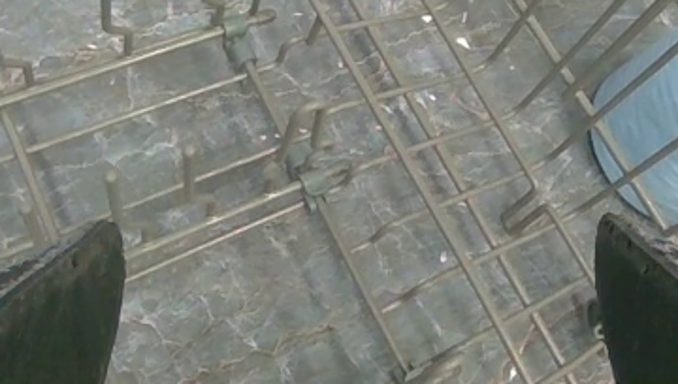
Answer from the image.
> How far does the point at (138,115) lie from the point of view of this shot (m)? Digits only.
0.40
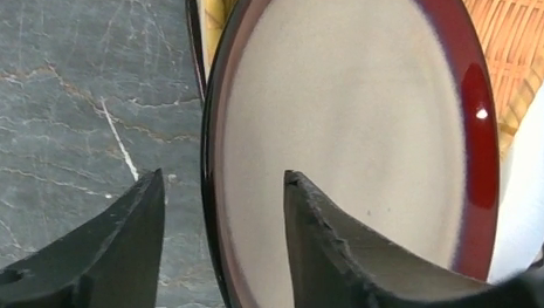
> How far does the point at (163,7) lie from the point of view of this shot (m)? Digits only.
0.26
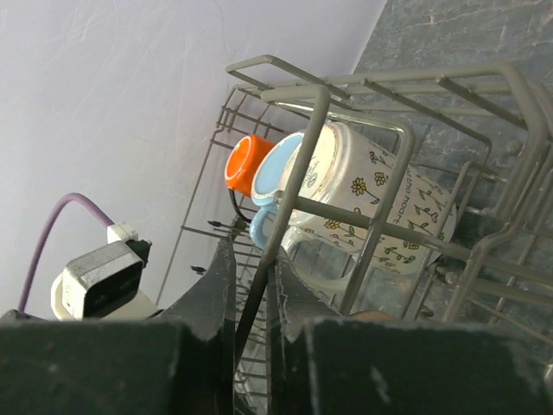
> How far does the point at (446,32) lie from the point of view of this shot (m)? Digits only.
0.40
